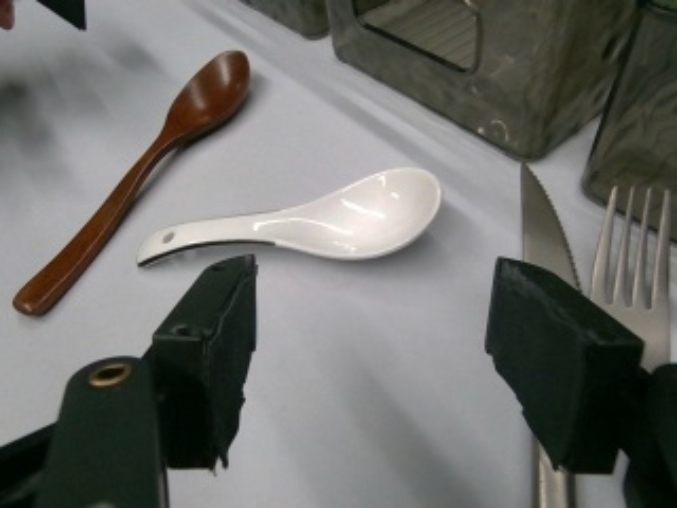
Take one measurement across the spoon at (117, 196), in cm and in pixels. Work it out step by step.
True size ≈ 17.5 cm
Edge pixels: (16, 305), (246, 60)
Apparent size = √((246 - 16)² + (305 - 60)²) = 336 px
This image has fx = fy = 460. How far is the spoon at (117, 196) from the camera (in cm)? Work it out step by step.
Depth = focal length × true size / apparent size = 460 × 17.5 / 336 = 24.0 cm
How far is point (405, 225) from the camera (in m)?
0.172
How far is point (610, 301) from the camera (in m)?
0.157
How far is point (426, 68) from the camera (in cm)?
21.9
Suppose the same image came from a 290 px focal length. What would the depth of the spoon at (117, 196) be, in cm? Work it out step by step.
Depth = focal length × true size / apparent size = 290 × 17.5 / 336 = 15.1 cm
